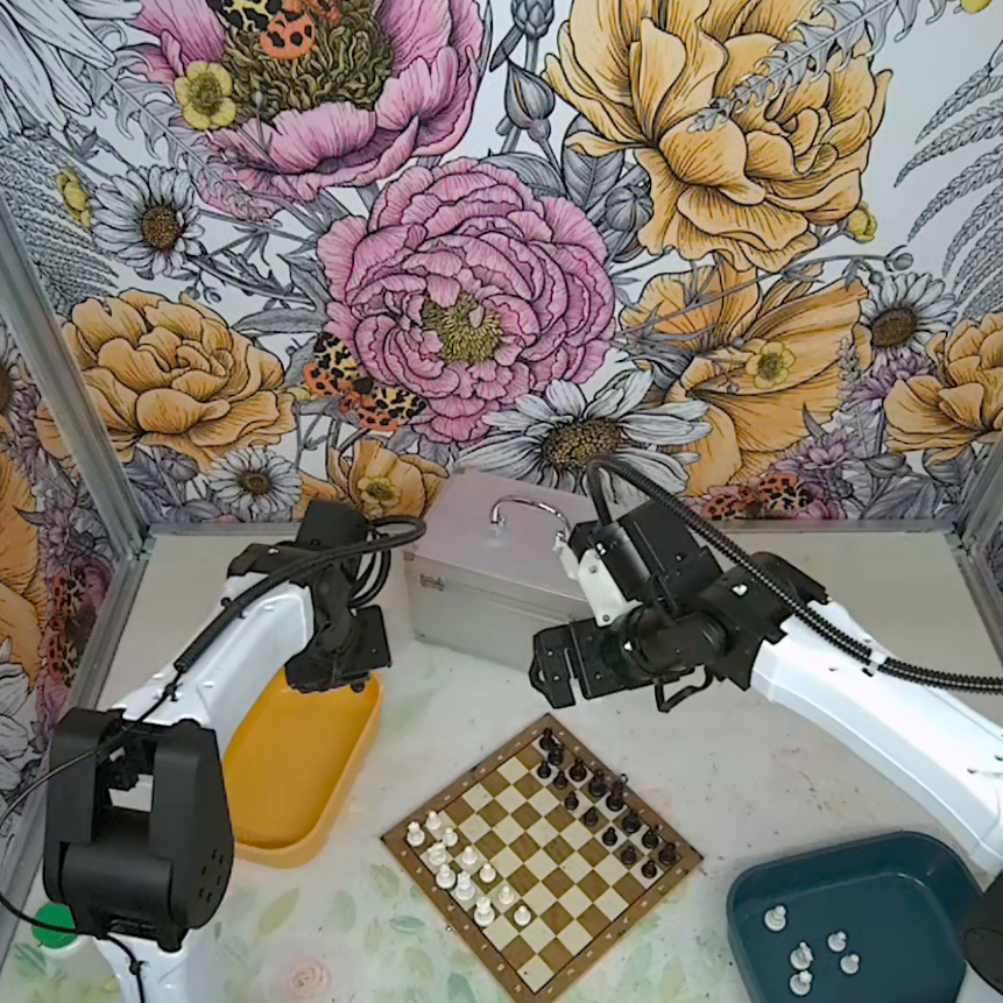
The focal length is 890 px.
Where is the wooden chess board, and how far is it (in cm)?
(525, 861), 91.3 cm
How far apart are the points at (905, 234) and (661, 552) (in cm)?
60.6
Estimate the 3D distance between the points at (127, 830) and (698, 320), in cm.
83.7
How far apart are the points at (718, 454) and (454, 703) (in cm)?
49.0
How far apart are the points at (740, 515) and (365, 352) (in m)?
0.58
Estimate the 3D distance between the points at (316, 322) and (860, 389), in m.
0.68
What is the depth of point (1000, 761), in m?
0.49
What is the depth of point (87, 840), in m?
0.52
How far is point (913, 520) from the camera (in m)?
1.30
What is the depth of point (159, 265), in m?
0.99
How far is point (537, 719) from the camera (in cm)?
104.0
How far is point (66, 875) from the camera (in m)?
0.52
